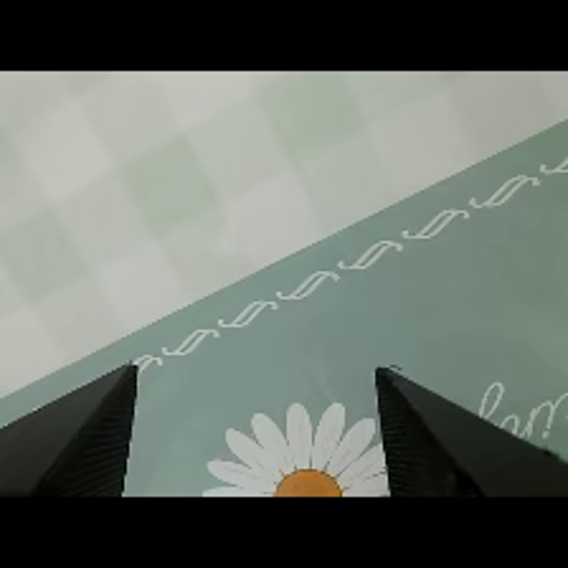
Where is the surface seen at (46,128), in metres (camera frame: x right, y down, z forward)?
(-0.107, -0.081, 0.298)

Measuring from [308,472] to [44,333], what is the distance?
16.5 cm

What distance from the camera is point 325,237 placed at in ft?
1.001

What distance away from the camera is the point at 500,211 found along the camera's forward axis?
29.6 cm

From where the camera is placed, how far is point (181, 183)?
302 millimetres

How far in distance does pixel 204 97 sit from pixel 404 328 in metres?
0.152

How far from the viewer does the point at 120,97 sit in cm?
29.2

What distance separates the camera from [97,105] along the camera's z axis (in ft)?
0.963

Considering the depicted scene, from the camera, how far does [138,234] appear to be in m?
0.311

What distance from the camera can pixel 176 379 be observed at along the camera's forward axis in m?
0.332

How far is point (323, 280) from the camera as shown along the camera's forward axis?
0.311 m

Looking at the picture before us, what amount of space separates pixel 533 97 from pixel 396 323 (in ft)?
0.408

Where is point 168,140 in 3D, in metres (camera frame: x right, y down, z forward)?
(-0.047, -0.075, 0.296)

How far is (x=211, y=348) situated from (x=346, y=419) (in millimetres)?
83

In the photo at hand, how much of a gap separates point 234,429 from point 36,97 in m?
0.199

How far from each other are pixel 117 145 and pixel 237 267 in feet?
0.275

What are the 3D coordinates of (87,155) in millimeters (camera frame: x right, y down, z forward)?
(-88, -68, 301)

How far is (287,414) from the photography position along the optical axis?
0.333 m
